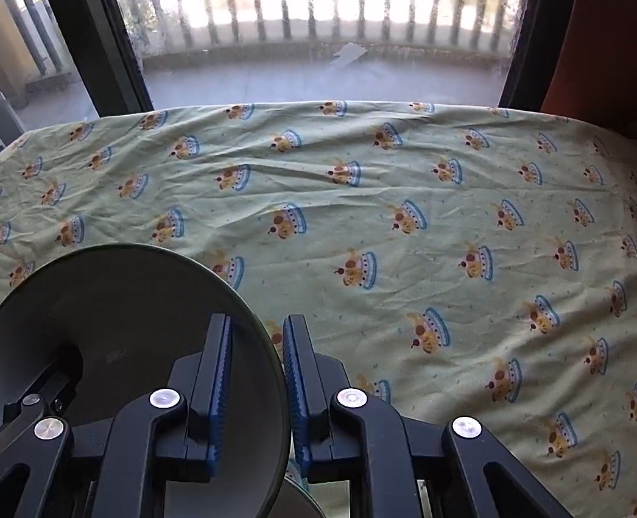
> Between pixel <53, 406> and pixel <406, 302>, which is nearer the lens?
pixel <53, 406>
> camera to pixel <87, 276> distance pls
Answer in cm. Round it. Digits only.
13
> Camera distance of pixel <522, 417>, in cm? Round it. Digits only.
26
